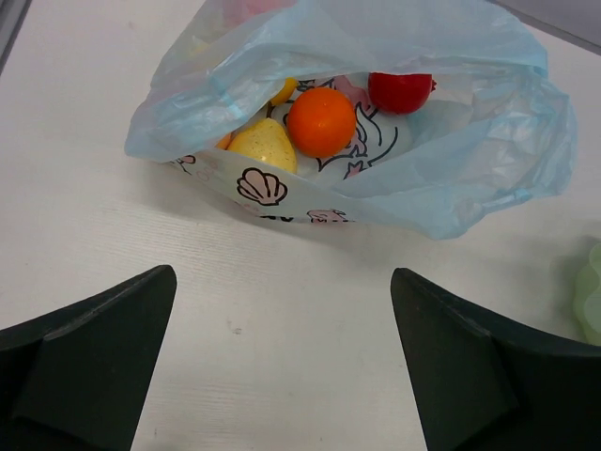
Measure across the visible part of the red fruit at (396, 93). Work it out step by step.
Actual size ≈ 6.8 cm
Opposite edges: (368, 92), (429, 95)
Size in the image = sqrt((429 - 368)^2 + (95 - 92)^2) = 61 px
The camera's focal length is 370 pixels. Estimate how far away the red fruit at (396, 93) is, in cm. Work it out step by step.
Depth = focal length * actual size / size in the image = 370 * 6.8 / 61 = 41.2 cm
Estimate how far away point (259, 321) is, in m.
0.39
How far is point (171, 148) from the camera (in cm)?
26.5
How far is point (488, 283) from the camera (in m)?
0.48
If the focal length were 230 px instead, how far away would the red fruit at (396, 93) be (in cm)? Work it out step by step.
Depth = focal length * actual size / size in the image = 230 * 6.8 / 61 = 25.6 cm
